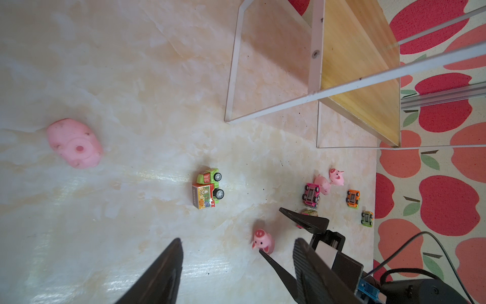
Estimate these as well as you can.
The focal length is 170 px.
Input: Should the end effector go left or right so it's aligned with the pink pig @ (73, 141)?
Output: Left.
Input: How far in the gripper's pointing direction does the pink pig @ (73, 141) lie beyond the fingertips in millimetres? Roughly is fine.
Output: Approximately 80 mm.
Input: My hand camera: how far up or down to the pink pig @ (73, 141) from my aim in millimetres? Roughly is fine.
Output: Up by 23 mm.
